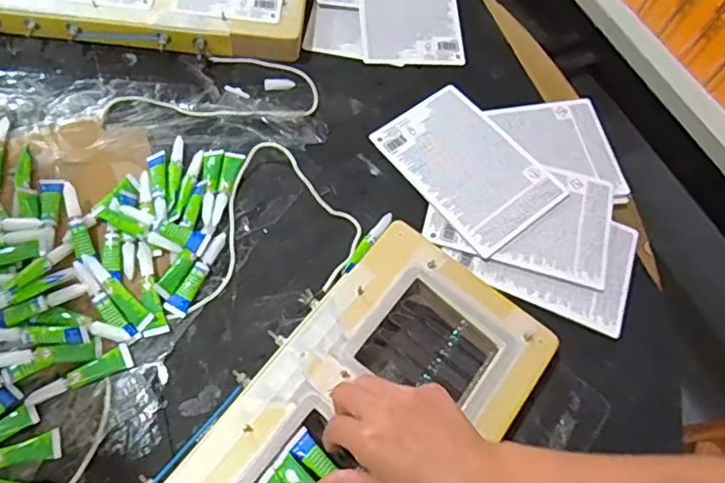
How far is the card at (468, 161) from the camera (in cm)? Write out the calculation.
Edges: (411, 108), (525, 229)
Actual span ≈ 16.6 cm
Apparent span = √((525 - 411)² + (229 - 108)²) = 166 px
Focal length ≈ 570 px
Distance from the camera = focal length · actual span / apparent span = 570 · 16.6 / 166 = 57.0 cm
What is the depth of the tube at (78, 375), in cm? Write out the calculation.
Edges: (25, 404), (130, 352)
Actual span ≈ 9.4 cm
Apparent span = √((130 - 25)² + (404 - 352)²) = 117 px
Distance from the camera = focal length · actual span / apparent span = 570 · 9.4 / 117 = 45.8 cm
